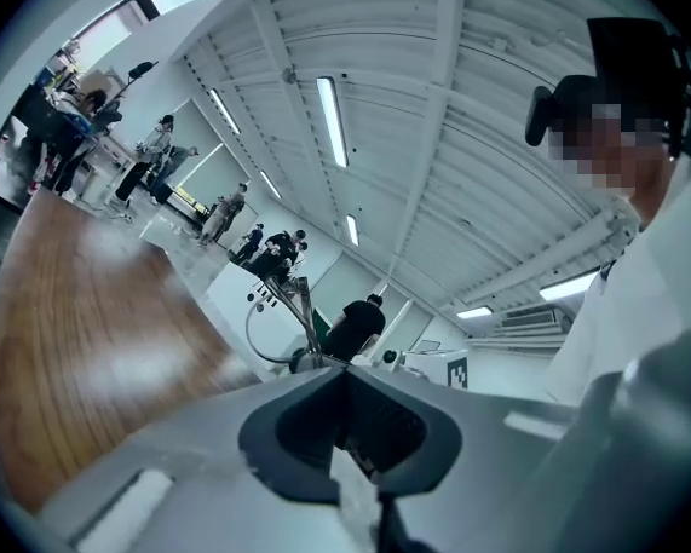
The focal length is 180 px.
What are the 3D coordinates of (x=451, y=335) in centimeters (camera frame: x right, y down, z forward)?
(280.4, 156.4, 434.7)

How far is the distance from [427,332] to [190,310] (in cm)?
497.8

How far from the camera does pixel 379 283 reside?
4883mm

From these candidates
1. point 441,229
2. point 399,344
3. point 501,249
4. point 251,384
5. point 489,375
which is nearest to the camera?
point 251,384

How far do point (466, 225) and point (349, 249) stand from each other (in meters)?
3.168

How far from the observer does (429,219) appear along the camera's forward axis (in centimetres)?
259.5

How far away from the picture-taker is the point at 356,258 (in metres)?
5.011

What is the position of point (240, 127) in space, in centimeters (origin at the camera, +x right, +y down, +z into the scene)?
(-224.3, -321.4, 292.9)

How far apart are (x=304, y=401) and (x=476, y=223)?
268.9cm

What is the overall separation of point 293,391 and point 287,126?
387.6 cm

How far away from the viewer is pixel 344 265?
16.223ft

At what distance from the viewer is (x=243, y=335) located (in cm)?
203.2

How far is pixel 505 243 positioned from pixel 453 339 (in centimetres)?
327.4

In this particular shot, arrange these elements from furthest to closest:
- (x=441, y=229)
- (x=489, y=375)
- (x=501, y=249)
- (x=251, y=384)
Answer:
(x=489, y=375) → (x=441, y=229) → (x=501, y=249) → (x=251, y=384)

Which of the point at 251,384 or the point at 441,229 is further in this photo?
the point at 441,229

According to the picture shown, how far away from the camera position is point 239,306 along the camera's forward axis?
2117mm

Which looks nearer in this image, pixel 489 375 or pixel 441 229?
pixel 441 229

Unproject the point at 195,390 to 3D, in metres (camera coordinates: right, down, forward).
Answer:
(-0.314, 0.243, 0.282)

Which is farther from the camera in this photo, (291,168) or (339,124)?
(291,168)

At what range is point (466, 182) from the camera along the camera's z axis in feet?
5.476

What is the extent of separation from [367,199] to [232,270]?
2574 mm

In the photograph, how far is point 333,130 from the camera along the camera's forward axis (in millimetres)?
1769

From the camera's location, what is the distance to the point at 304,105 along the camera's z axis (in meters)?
1.978
